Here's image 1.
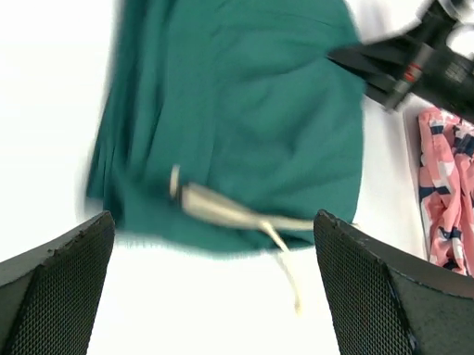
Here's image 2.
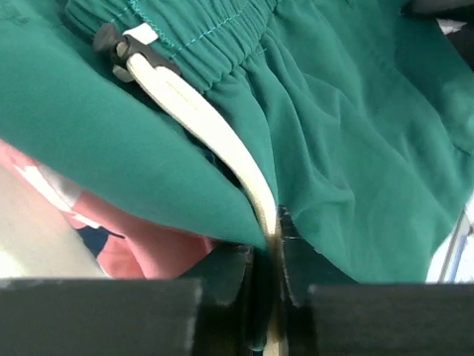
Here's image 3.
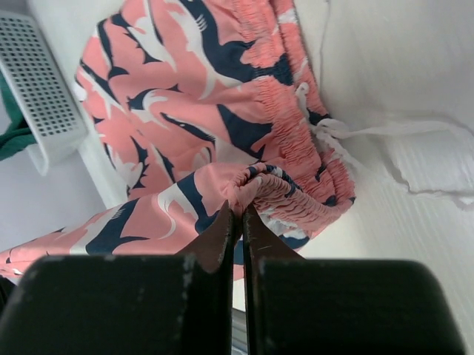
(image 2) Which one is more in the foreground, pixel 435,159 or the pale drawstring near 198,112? The pale drawstring near 198,112 is nearer.
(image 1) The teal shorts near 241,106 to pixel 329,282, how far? roughly 22.3 cm
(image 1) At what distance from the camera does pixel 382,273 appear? I'd say 9.0 cm.
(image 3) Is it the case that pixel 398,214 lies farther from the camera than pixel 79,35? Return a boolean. false
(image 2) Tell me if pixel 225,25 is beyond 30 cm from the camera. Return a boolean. false
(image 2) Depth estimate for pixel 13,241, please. It's 16.2 cm away.
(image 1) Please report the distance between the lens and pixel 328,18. Pixel 328,18 sits about 40.7 cm away.
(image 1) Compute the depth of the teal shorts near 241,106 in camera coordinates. It's roughly 32.7 cm from the lens.
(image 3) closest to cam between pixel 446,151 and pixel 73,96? It looks like pixel 446,151 is nearer.
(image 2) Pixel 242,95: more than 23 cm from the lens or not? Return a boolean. false
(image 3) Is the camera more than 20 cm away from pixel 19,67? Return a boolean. true
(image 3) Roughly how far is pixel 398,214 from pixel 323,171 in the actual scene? Straight line: 6.3 cm.
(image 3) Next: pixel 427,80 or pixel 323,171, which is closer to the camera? The nearer one is pixel 427,80.
